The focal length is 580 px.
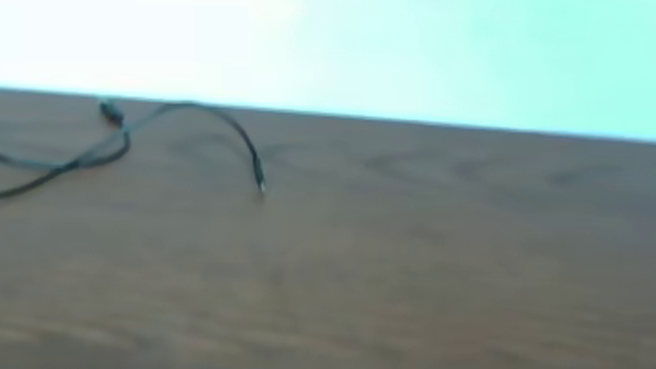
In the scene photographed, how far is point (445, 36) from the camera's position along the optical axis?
0.645m

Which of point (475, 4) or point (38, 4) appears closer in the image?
point (38, 4)

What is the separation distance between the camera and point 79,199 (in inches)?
18.39

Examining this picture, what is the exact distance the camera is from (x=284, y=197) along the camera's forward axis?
0.521 m

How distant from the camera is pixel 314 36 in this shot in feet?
2.048

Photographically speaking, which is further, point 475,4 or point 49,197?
point 475,4

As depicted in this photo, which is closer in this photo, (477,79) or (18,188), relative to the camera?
(18,188)

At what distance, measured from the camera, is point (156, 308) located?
385 millimetres

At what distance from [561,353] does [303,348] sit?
0.184 metres

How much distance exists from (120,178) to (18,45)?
214 mm

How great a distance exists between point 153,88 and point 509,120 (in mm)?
411

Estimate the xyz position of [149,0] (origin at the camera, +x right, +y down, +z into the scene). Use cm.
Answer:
(-18.2, -18.6, 58.1)

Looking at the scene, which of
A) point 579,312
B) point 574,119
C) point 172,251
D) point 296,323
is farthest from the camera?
point 574,119

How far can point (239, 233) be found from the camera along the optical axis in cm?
46.8

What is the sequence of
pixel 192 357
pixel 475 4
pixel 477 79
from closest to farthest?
pixel 192 357
pixel 475 4
pixel 477 79

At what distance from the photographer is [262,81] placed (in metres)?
0.643

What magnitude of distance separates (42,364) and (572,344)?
0.361 m

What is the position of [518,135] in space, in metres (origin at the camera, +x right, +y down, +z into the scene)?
(0.216, -0.056, 0.704)

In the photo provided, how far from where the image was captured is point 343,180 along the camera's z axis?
563 mm

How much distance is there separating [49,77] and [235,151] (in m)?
0.230

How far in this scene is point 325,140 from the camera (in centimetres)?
62.2

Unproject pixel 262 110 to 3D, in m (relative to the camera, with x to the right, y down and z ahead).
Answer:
(-0.075, -0.083, 0.653)

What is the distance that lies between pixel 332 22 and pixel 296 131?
0.388 ft
